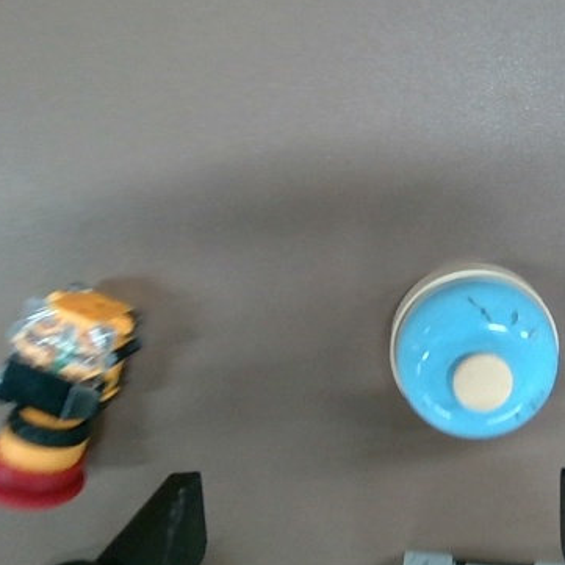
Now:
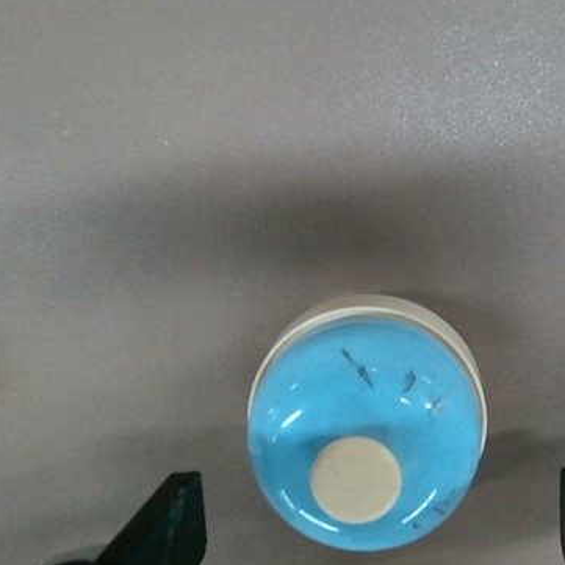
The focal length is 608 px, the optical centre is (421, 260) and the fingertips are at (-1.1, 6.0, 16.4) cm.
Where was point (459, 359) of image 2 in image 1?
[539, 304]
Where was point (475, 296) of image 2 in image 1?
[542, 258]
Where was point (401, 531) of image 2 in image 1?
[510, 419]
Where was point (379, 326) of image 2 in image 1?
[488, 282]
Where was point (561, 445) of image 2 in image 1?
out of view
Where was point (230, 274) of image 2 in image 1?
[374, 249]
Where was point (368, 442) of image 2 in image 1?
[491, 356]
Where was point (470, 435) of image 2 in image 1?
[551, 356]
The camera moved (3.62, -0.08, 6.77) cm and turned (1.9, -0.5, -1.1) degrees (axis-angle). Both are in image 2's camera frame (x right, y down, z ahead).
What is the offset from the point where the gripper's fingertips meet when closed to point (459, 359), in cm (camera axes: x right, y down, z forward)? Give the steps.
Match in image 1: (539, 304)
Lens distortion: small
With the camera's turn undone = (539, 304) rotated by (-1.9, 0.5, 1.1) degrees = (544, 327)
Parallax in x = 544 - 459 = 85 px
Pixels from centre = 544 - 421 = 123 px
Depth = (focal length · move right - pixels from centre · move ahead) / parallax = (608 · 3.62 - 123 · 6.77) / 85 = (2200.96 - 832.71) / 85 = 1368.25 / 85 = 16.1 cm
Right of the camera = (x - centre x) · depth / focal length = (459 - 421) · 16.1 / 608 = 1.0 cm
Down from the camera = (y - centre y) · depth / focal length = (359 - 260) · 16.1 / 608 = 2.6 cm
Offset = (right, down, depth) - fingertips = (1.0, 2.6, 16.1) - (-1.1, 6.0, 16.4) = (2.1, -3.4, -0.3) cm
If I closed now, would that point be between the fingertips? no
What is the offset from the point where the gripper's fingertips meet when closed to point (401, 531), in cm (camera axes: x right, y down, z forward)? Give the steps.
Match in image 1: (510, 419)
Lens distortion: small
With the camera's turn undone = (510, 419) rotated by (-1.9, 0.5, 1.1) degrees = (513, 443)
Parallax in x = 513 - 401 = 112 px
Pixels from centre = 513 - 421 = 92 px
Depth = (focal length · move right - pixels from centre · move ahead) / parallax = (608 · 3.62 - 92 · 6.77) / 112 = (2200.96 - 622.84) / 112 = 1578.12 / 112 = 14.1 cm
Right of the camera = (x - centre x) · depth / focal length = (401 - 421) · 14.1 / 608 = -0.5 cm
Down from the camera = (y - centre y) · depth / focal length = (531 - 260) · 14.1 / 608 = 6.3 cm
Offset = (right, down, depth) - fingertips = (-0.5, 6.3, 14.1) - (-1.1, 6.0, 16.4) = (0.6, 0.3, -2.3) cm
If I closed now, would that point be between the fingertips? yes
